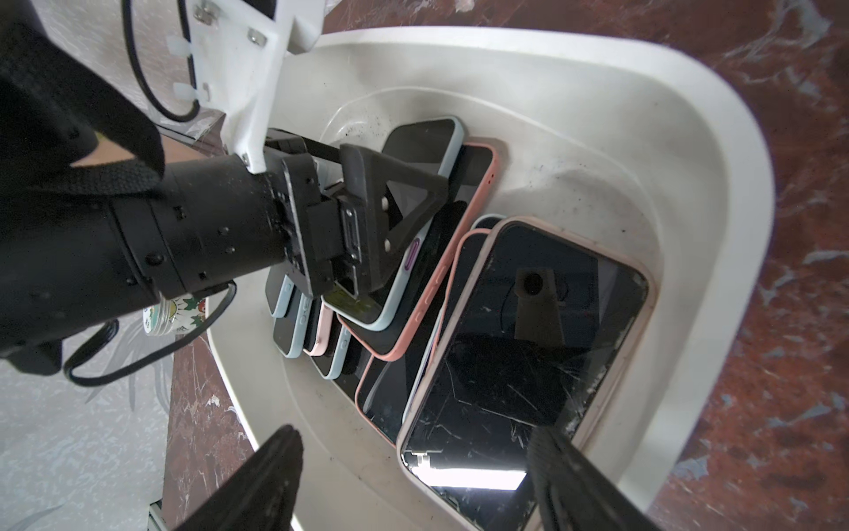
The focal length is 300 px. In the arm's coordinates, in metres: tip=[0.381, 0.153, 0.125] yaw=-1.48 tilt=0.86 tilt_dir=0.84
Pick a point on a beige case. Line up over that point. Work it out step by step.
Beige case: pixel (528, 345)
Where the gripper would land: (509, 388)
Gap right in the picture ≈ 0.010 m
Gap up in the picture ≈ 0.021 m
Picture right, in the arm's axes = (cos(yaw), sin(yaw)) = (cos(-1.48), sin(-1.48)) = (0.091, -0.996)
Picture up, in the arm's axes = (-sin(yaw), cos(yaw)) = (0.996, 0.091)
Move = gap right × picture right + gap up × picture up = 0.010 × (0.091, -0.996) + 0.021 × (0.996, 0.091) = (0.022, -0.008) m
Target = tip + move = (0.381, 0.153) + (0.022, -0.008) = (0.403, 0.145) m
Distance to move = √(0.022² + (-0.008)²) = 0.023 m
Already lined up (within 0.02 m)? 0.023 ≥ 0.02, so no
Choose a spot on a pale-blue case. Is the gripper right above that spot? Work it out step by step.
Pale-blue case: pixel (423, 137)
Where the gripper would land: (509, 388)
Gap right in the picture ≈ -0.059 m
Gap up in the picture ≈ 0.152 m
Picture right, in the arm's axes = (cos(yaw), sin(yaw)) = (cos(-1.48), sin(-1.48)) = (0.091, -0.996)
Picture up, in the arm's axes = (-sin(yaw), cos(yaw)) = (0.996, 0.091)
Move = gap right × picture right + gap up × picture up = -0.059 × (0.091, -0.996) + 0.152 × (0.996, 0.091) = (0.146, 0.073) m
Target = tip + move = (0.381, 0.153) + (0.146, 0.073) = (0.527, 0.226) m
Distance to move = √(0.146² + 0.073²) = 0.163 m
Lined up (within 0.02 m)? 0.163 ≥ 0.02, so no
